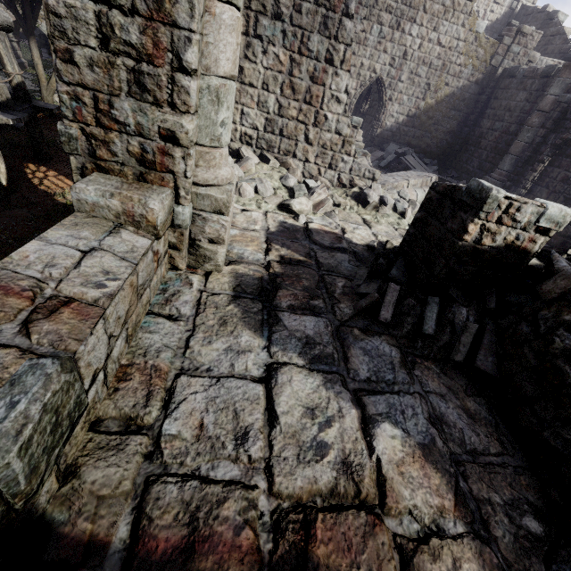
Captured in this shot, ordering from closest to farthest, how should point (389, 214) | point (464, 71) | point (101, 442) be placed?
point (101, 442)
point (389, 214)
point (464, 71)

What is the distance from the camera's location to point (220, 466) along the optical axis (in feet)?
7.46

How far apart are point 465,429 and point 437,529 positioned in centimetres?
120

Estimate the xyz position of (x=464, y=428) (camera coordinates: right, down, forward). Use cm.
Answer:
(198, 158, 316)

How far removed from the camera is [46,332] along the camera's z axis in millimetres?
1867

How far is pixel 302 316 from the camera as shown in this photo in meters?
4.00

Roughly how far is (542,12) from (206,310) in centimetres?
3051

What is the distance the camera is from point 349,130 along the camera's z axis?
8.20 metres

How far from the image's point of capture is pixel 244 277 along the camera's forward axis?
4.41 metres

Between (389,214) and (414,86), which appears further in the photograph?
(414,86)

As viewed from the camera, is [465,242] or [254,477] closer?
[254,477]

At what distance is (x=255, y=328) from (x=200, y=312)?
722 mm

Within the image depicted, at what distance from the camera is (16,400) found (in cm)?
150

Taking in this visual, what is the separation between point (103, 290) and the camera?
2.33m

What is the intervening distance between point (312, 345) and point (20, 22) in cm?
2013

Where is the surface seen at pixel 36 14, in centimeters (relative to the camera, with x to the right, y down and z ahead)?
(-1148, -1247, 1315)

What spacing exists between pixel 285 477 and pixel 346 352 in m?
1.68

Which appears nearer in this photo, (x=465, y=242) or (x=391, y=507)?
(x=391, y=507)

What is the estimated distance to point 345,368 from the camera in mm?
3418

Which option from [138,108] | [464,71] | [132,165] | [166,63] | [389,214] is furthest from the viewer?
[464,71]

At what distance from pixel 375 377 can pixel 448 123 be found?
64.4 ft

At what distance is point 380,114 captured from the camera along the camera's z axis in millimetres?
16750

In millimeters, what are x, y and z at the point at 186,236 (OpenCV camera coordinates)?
(-1325, -653, 3836)
